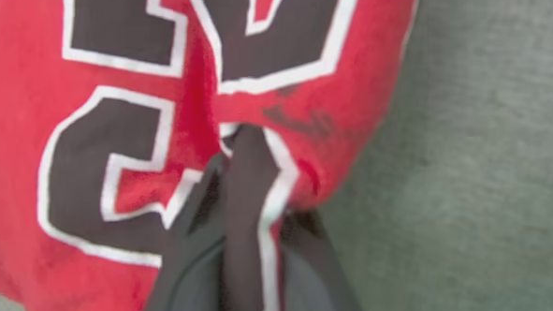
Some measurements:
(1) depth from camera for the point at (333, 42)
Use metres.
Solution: 0.090 m
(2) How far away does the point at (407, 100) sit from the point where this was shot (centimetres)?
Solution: 12.9 cm
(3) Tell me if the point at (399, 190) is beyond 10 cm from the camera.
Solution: yep
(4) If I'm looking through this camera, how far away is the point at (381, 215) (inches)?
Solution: 5.2 in
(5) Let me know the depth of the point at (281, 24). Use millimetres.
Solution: 95 mm
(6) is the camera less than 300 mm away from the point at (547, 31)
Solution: yep
